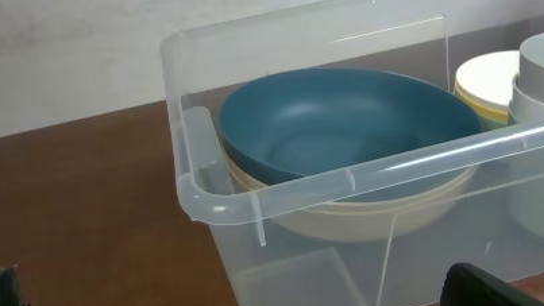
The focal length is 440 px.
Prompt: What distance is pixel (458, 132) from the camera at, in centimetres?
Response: The depth is 36.4 cm.

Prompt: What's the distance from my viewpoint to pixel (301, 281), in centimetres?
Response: I'd estimate 23.2 cm.

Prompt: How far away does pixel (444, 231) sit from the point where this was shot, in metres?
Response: I'd say 0.241 m.

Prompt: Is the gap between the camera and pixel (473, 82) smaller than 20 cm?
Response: No.

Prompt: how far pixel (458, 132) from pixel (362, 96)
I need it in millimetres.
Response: Roughly 102 mm in a straight line.

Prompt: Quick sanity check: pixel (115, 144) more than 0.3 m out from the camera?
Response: Yes.

